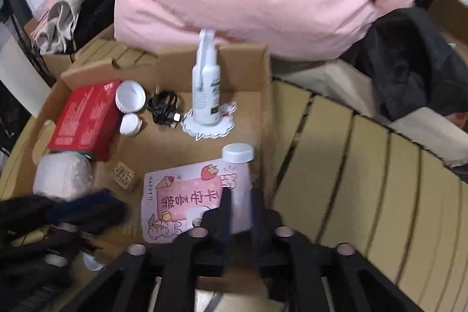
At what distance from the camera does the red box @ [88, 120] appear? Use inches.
It's 7.5 inches away.
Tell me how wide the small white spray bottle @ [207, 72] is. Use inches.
About 1.1 inches, judging by the image.
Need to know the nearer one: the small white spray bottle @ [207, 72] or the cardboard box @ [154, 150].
The small white spray bottle is closer to the camera.
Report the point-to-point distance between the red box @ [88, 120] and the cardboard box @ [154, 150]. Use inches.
Roughly 3.7 inches in a straight line.
